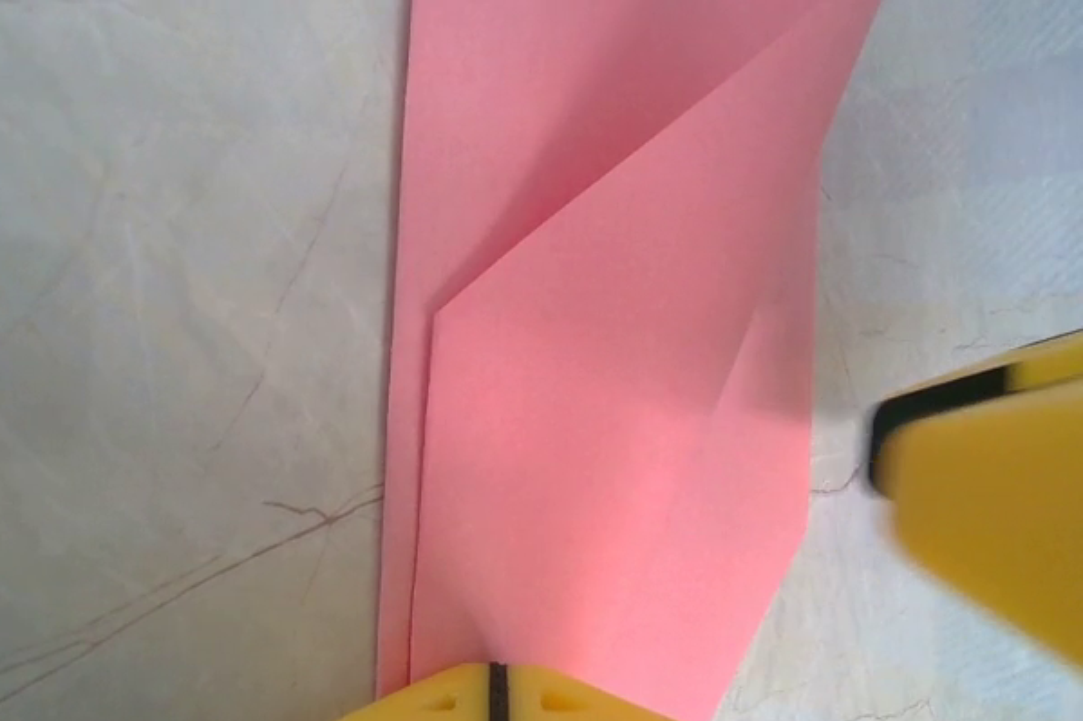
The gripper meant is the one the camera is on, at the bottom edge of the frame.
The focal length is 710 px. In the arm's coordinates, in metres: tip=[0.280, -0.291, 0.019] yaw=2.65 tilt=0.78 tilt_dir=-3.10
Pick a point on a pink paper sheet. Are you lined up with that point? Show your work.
Pink paper sheet: at (599, 398)
Spot straight below the gripper: (482, 695)
Offset right in the image ≈ 0.019 m
Offset up in the image ≈ 0.040 m
Image right, in the arm's axes = (cos(yaw), sin(yaw)) = (cos(2.65), sin(2.65)) = (-0.882, 0.472)
Image up, in the arm's axes = (-sin(yaw), cos(yaw)) = (-0.472, -0.882)
Move = offset right × image right + offset up × image up = 0.019 × (-0.882, 0.472) + 0.040 × (-0.472, -0.882) = (-0.036, -0.026) m
Goal = tip + move = (0.280, -0.291) + (-0.036, -0.026) = (0.244, -0.317) m
Distance to move = √((-0.036)² + (-0.026)²) = 0.044 m
Lined up (within 0.02 m)? 0.044 ≥ 0.02, so no
